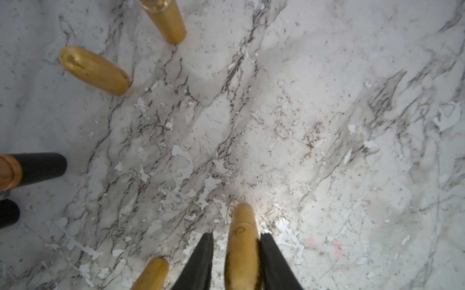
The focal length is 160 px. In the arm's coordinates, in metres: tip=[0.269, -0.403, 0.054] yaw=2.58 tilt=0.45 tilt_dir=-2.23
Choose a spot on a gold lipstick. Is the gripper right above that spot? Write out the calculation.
Gold lipstick: pixel (242, 240)
Spot straight below the gripper: (234, 239)
Offset right in the picture ≈ 0.003 m
Offset up in the picture ≈ 0.004 m
Picture right, in the arm's axes = (cos(yaw), sin(yaw)) = (cos(2.58), sin(2.58)) = (-0.846, 0.533)
Picture up, in the arm's axes = (-sin(yaw), cos(yaw)) = (-0.533, -0.846)
Move = offset right · picture right + offset up · picture up = 0.003 · (-0.846, 0.533) + 0.004 · (-0.533, -0.846) = (-0.005, -0.002) m
New position = tip + move = (0.269, -0.403) + (-0.005, -0.002) = (0.264, -0.405) m
Length of the move = √((-0.005)² + (-0.002)²) = 0.005 m
Lined up (within 0.02 m)? 0.005 < 0.02, so yes
